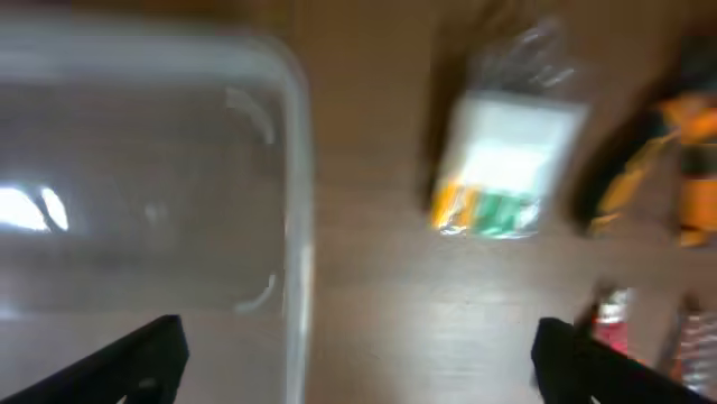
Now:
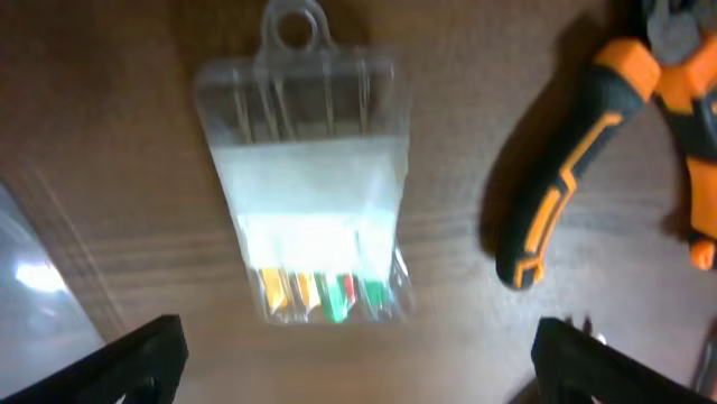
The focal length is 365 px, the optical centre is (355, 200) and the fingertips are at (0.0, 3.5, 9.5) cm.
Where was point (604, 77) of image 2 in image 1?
[656, 118]
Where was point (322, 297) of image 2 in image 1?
[488, 213]
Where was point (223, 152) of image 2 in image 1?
[484, 94]
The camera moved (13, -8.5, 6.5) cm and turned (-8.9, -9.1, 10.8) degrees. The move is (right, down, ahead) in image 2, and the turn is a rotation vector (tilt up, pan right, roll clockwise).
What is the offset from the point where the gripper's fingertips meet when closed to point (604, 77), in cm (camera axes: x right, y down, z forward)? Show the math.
In image 1: (656, 118)
Lens distortion: small
Without the rotation = (656, 118) rotated by (8.9, 9.1, -10.8) degrees = (763, -40)
Parallax in x = 763 - 604 = 159 px
Pixels from centre = 763 - 355 = 408 px
Depth = (focal length * move right - pixels from centre * move ahead) / parallax = (365 * 13 - 408 * 6.5) / 159 = (4745 - 2652) / 159 = 2093 / 159 = 13.2 cm
Right of the camera ~ 9.2 cm
Down from the camera ~ -4.5 cm
From the fingertips = (right, down, depth) - fingertips = (9.2, -4.5, 13.2) - (0.0, 3.5, 9.5) = (9.2, -8.0, 3.7) cm
If I closed now, would that point be between the fingertips? no
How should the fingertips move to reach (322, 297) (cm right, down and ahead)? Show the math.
In image 1: (488, 213)
Lens distortion: small
Without the rotation = (488, 213) rotated by (8.9, 9.1, -10.8) degrees = (555, 122)
Parallax in x = 555 - 322 = 233 px
Pixels from centre = 555 - 355 = 200 px
Depth = (focal length * move right - pixels from centre * move ahead) / parallax = (365 * 13 - 200 * 6.5) / 233 = (4745 - 1300) / 233 = 3445 / 233 = 14.8 cm
Right of the camera = (x - centre x) * depth / focal length = (322 - 355) * 14.8 / 365 = -1.3 cm
Down from the camera = (y - centre y) * depth / focal length = (297 - 200) * 14.8 / 365 = 3.9 cm
From the fingertips = (right, down, depth) - fingertips = (-1.3, 3.9, 14.8) - (0.0, 3.5, 9.5) = (-1.3, 0.4, 5.3) cm
If I closed now, would that point be between the fingertips? no
